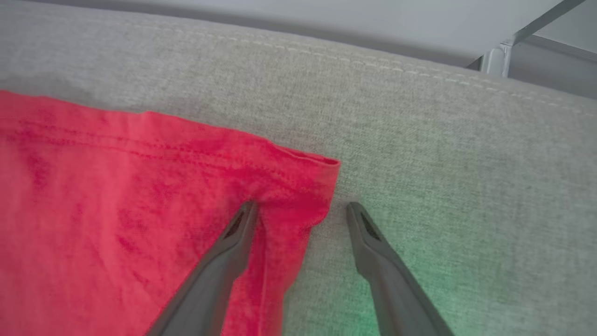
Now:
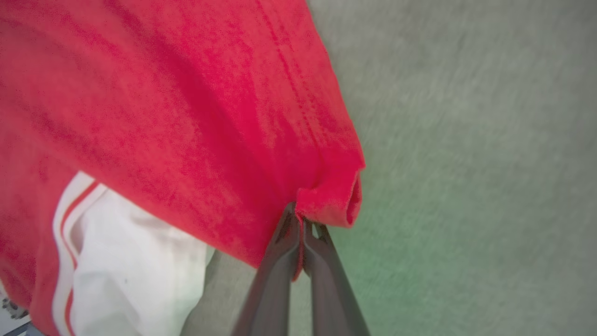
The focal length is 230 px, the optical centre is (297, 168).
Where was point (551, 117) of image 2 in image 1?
out of view
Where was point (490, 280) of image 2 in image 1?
out of view
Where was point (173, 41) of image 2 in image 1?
out of view
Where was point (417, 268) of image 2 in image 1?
out of view
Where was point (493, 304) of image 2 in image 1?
out of view
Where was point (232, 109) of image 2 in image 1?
out of view
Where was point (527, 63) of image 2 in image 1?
out of view
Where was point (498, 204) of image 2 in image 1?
out of view
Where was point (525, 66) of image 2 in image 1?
out of view
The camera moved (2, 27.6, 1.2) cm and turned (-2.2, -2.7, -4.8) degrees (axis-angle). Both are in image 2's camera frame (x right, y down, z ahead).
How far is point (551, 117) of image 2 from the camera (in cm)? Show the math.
In image 1: out of view, so can't triangulate
Estimated depth ≈ 9.7 cm
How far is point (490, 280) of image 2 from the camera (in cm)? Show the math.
In image 1: out of view, so can't triangulate
Estimated depth ≈ 11.1 cm
